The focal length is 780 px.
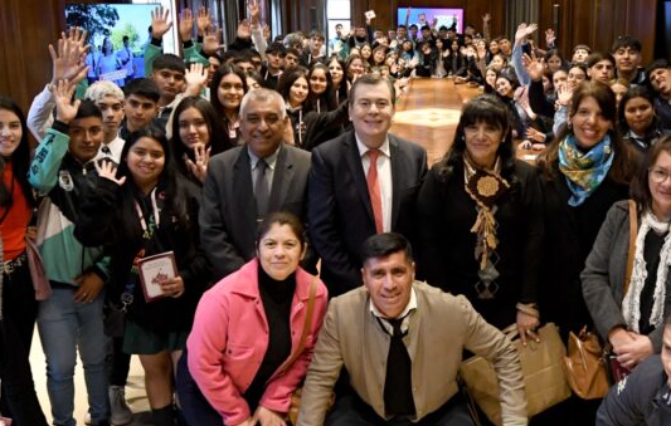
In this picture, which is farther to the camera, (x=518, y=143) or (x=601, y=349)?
(x=518, y=143)

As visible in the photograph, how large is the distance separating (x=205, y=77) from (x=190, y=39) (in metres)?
4.02

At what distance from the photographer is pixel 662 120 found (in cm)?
444

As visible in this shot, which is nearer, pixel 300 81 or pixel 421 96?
pixel 300 81

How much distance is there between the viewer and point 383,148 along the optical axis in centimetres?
316

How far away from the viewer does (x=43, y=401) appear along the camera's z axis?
12.8ft

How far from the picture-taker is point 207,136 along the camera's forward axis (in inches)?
137

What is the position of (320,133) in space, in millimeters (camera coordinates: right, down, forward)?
(-79, -451, 4434)

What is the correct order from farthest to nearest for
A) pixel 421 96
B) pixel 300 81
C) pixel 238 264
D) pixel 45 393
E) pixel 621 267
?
1. pixel 421 96
2. pixel 300 81
3. pixel 45 393
4. pixel 238 264
5. pixel 621 267

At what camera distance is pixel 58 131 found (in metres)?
3.11

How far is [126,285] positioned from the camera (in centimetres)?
327

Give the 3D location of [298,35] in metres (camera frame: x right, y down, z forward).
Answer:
(-0.45, -2.28, 10.05)

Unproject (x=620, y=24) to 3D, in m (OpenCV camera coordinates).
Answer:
(4.76, -3.16, 12.59)

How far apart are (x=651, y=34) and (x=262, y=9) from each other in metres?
7.80

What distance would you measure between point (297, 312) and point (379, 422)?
514mm

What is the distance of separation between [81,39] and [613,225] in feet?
8.98

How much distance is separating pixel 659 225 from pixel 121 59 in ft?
19.1

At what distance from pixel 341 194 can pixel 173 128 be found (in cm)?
88

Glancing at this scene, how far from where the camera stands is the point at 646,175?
2.57 metres

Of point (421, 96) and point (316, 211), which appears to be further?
point (421, 96)

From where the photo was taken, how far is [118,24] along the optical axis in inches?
292

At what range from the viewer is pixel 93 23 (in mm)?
7189

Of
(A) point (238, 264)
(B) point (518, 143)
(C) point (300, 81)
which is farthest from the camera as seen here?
(B) point (518, 143)
